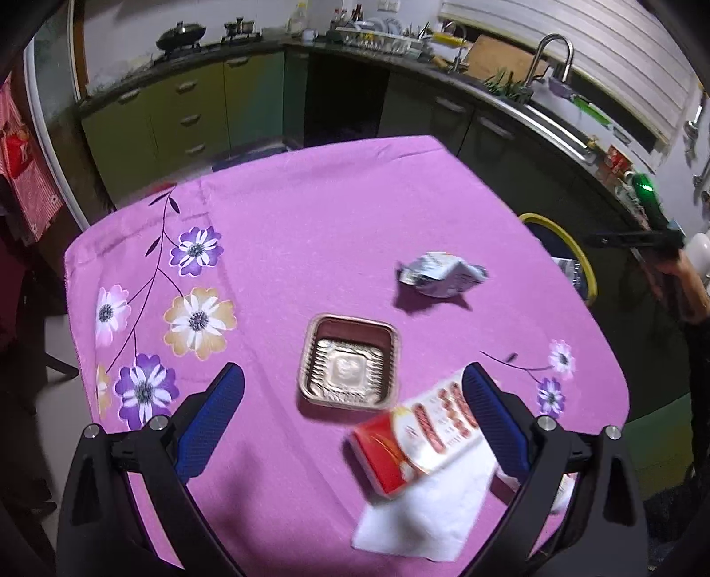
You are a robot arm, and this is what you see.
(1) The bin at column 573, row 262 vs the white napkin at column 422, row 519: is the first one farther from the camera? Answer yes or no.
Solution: yes
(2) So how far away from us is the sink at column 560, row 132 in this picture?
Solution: 718 mm
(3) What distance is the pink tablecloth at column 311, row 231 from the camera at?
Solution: 291 mm
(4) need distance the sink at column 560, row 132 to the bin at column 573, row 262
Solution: 748 mm
